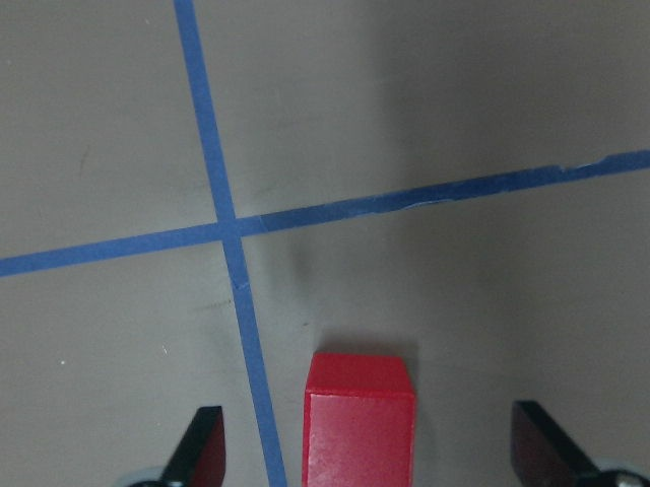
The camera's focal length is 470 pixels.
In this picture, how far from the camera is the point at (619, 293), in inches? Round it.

10 in.

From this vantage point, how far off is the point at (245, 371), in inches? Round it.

10 in.

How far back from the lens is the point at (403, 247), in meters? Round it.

0.25 m.

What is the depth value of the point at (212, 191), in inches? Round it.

10 in.

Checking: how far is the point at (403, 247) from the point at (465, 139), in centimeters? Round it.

6 cm.

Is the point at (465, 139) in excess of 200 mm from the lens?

Yes.

